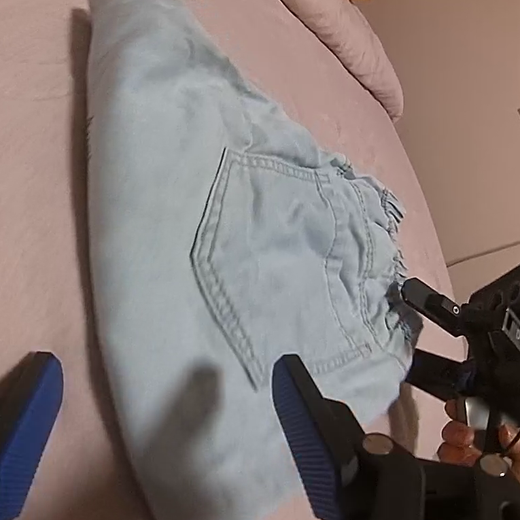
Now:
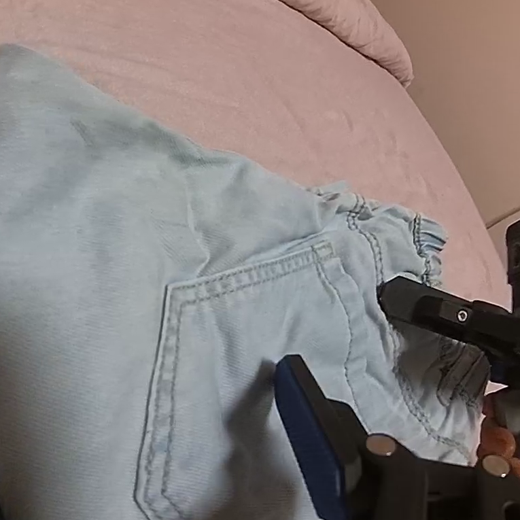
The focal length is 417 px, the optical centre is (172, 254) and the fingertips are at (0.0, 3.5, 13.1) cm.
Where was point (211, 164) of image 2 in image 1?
[255, 99]
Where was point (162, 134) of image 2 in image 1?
[230, 66]
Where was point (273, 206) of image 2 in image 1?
[292, 131]
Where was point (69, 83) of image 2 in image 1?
[189, 17]
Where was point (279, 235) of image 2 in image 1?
[294, 153]
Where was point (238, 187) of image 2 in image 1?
[271, 116]
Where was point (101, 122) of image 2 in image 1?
[201, 45]
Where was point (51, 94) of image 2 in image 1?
[179, 19]
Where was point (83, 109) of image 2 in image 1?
[194, 34]
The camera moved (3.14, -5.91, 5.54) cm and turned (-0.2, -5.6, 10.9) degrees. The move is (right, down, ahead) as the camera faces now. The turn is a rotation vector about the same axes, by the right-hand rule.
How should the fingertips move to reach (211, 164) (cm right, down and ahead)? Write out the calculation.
In image 1: (255, 99)
Lens distortion: too large to triangulate
Depth ≈ 14.1 cm
Right of the camera = (x − centre x) × depth / focal length = (211 − 172) × 14.1 / 417 = 1.3 cm
Down from the camera = (y − centre y) × depth / focal length = (164 − 254) × 14.1 / 417 = -3.0 cm
Offset = (right, down, depth) − fingertips = (1.3, -3.0, 14.1) − (0.0, 3.5, 13.1) = (1.3, -6.5, 1.0) cm
Is that point where the fingertips would close? no
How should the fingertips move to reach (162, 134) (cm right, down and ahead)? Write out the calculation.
In image 1: (230, 66)
Lens distortion: too large to triangulate
Depth ≈ 13.1 cm
Right of the camera = (x − centre x) × depth / focal length = (162 − 172) × 13.1 / 417 = -0.3 cm
Down from the camera = (y − centre y) × depth / focal length = (134 − 254) × 13.1 / 417 = -3.8 cm
Offset = (right, down, depth) − fingertips = (-0.3, -3.8, 13.1) − (0.0, 3.5, 13.1) = (-0.3, -7.3, 0.0) cm
Is that point where the fingertips would close? no
